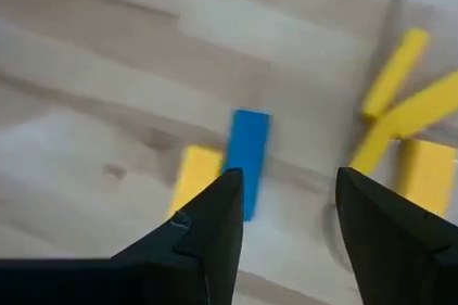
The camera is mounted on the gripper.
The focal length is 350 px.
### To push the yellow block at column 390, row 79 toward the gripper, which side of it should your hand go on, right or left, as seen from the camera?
right

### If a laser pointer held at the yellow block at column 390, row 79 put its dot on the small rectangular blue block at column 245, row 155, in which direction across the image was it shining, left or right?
left

